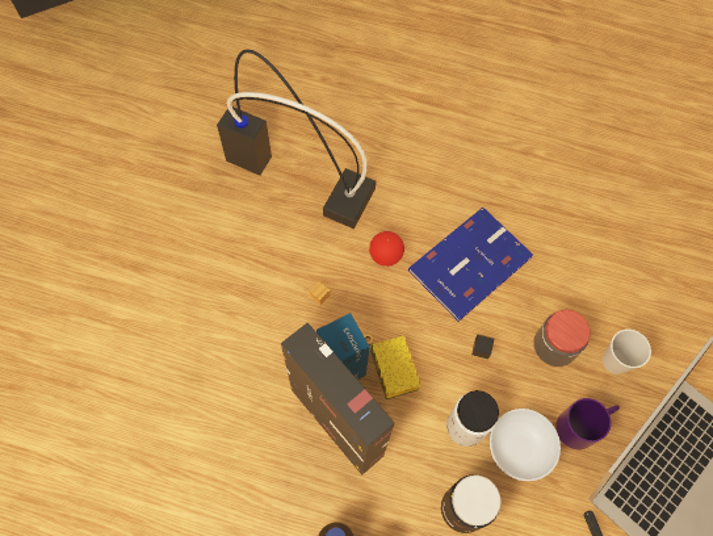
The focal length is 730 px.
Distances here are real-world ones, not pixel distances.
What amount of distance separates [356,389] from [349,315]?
19.3cm

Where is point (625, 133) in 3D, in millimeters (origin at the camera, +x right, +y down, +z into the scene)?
(615, -308, 1657)

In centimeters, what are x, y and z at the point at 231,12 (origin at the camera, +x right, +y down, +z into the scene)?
(-30.0, -61.4, 176.9)

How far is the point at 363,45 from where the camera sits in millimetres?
1739

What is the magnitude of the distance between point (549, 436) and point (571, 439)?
42 mm

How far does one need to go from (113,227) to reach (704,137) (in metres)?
1.324

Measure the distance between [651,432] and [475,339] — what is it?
371 mm

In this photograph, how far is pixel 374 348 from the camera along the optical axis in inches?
55.08

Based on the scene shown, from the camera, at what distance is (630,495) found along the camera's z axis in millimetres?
1323

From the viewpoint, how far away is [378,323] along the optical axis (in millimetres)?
1459

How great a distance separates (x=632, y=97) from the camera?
5.569 feet

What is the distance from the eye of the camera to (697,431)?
4.501 ft

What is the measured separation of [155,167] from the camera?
1591mm

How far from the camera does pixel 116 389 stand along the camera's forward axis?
139.6 cm

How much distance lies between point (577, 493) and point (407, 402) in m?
0.350

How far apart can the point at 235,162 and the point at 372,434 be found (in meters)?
0.745

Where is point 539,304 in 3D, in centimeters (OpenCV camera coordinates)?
(37.2, 7.4, 148.3)

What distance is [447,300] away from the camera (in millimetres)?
1467
